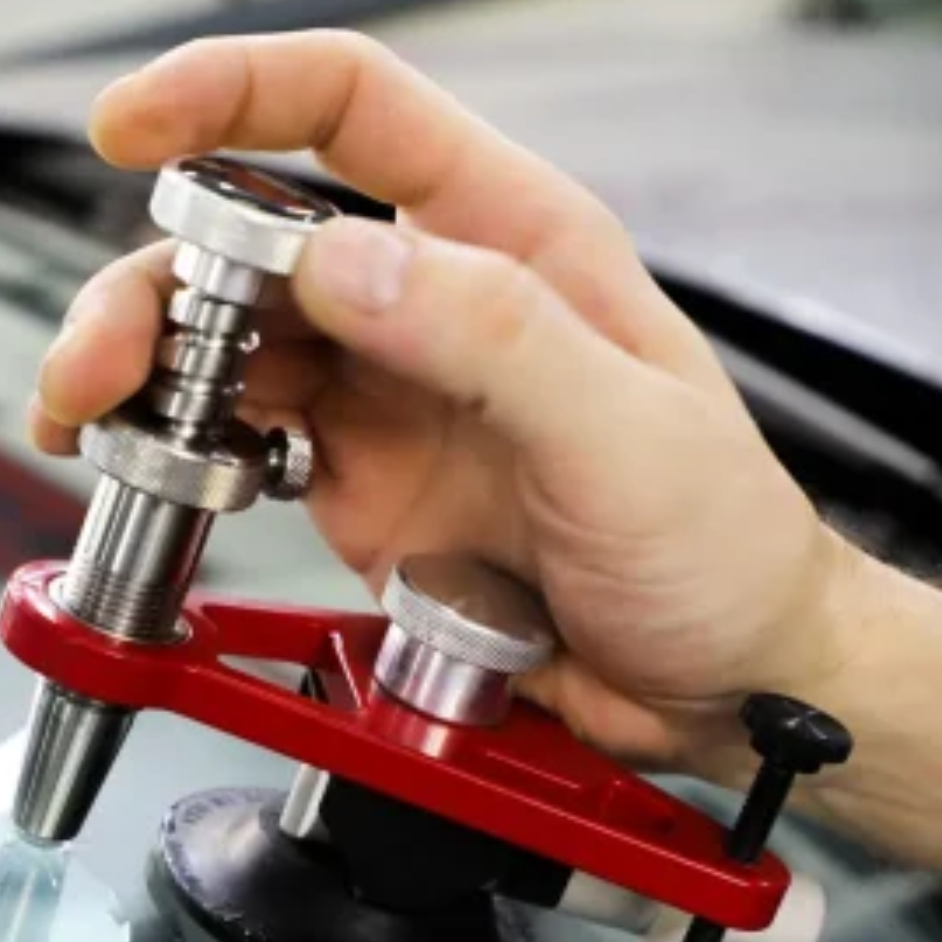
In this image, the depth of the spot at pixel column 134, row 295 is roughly 59.7 cm.
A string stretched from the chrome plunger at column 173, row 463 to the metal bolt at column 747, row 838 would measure 11.9 cm.
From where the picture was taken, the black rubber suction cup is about 59.6 cm away.
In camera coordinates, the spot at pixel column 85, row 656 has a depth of 56.8 cm.
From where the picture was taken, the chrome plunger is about 55.8 cm away.
